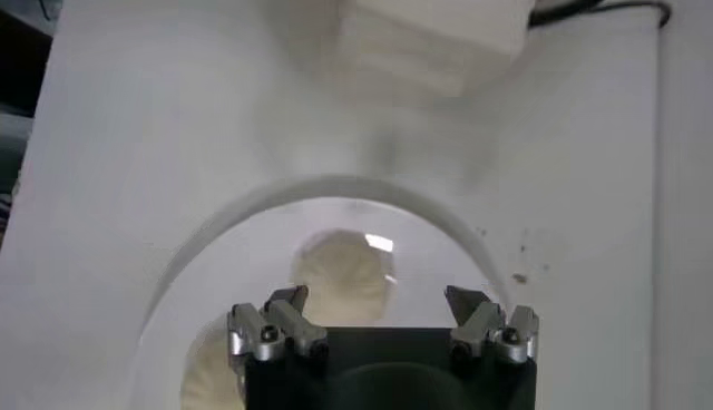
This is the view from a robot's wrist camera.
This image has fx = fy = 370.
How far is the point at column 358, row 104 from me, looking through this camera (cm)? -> Around 32.3 cm
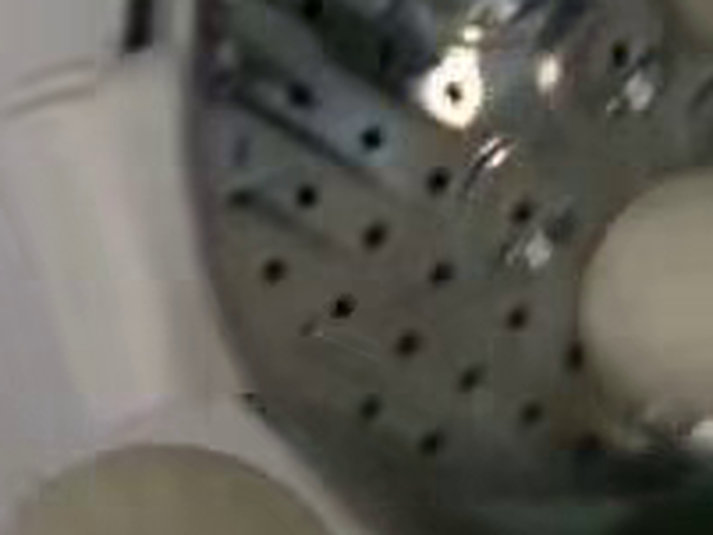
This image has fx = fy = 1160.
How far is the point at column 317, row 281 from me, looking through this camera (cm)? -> Around 34.3 cm
